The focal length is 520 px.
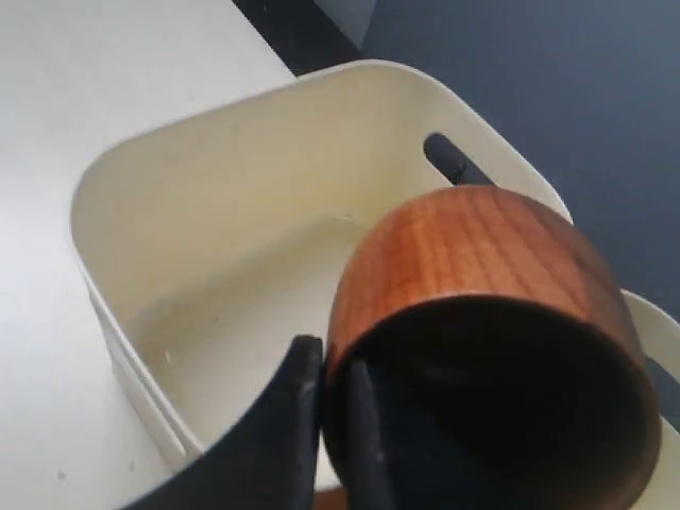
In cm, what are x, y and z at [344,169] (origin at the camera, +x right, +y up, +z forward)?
(0.5, 4.7, 39.0)

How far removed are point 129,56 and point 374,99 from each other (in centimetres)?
25.5

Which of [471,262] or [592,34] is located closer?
[471,262]

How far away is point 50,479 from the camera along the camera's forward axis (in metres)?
0.279

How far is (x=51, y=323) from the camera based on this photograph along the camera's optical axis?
0.325 m

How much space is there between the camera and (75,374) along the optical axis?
0.312 m

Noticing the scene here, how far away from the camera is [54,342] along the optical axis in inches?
12.56

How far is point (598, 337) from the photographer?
8.7cm

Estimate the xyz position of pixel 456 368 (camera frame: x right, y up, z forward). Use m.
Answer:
(0.031, -0.036, 0.138)

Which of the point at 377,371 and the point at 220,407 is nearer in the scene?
the point at 377,371

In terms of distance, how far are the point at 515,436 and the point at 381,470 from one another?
0.072m

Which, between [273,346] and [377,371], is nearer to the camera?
[377,371]

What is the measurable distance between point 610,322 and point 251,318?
11.51 inches

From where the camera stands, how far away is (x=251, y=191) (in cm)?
34.5

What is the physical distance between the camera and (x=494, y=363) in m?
0.135

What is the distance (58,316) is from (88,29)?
0.286 metres

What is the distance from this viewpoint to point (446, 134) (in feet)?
1.139

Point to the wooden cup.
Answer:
[483, 320]
